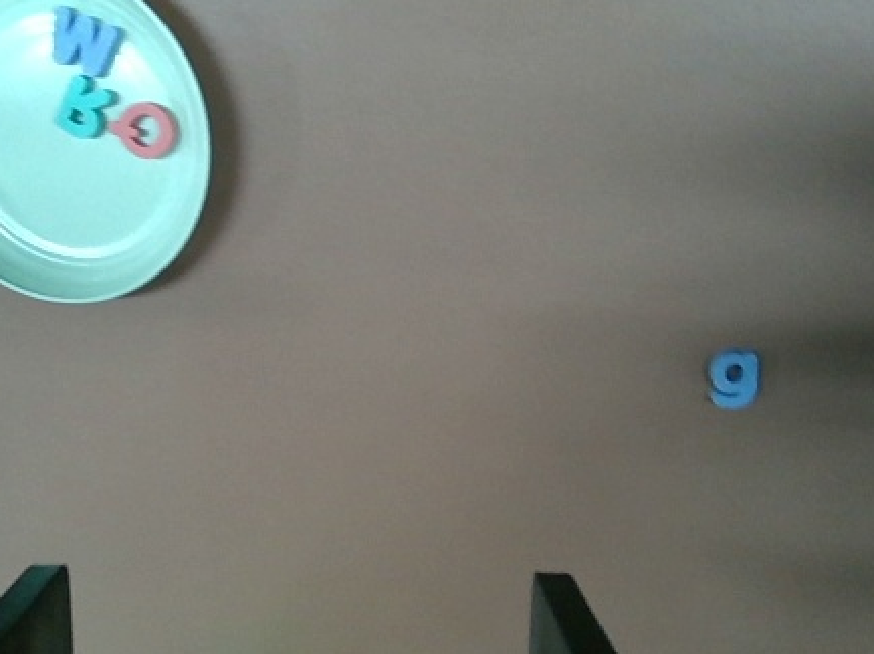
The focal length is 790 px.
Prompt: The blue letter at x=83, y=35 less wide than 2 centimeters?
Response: No

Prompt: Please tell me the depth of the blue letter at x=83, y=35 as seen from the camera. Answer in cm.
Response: 44 centimeters

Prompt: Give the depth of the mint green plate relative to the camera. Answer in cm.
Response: 48 centimeters

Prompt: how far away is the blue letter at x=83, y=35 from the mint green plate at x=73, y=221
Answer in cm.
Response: 11 centimeters

